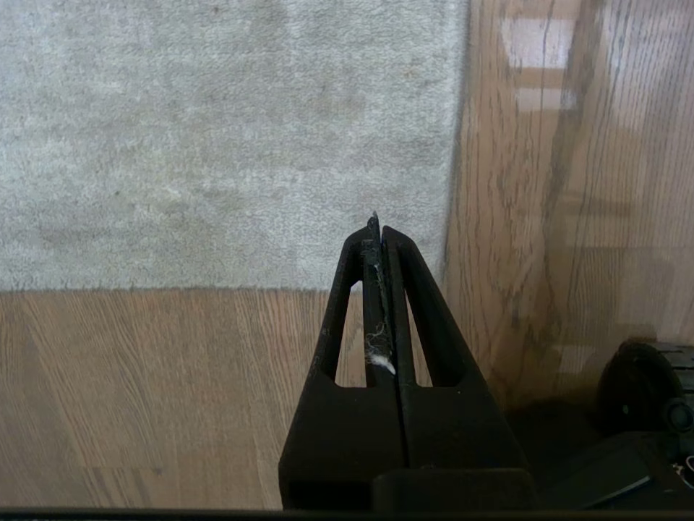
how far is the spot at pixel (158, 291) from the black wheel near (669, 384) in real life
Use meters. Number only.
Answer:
0.530
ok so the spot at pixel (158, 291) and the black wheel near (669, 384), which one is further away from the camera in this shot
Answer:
spot at pixel (158, 291)
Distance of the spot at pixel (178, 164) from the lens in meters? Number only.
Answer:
0.453
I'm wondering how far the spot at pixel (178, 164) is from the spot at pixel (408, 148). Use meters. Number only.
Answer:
0.223
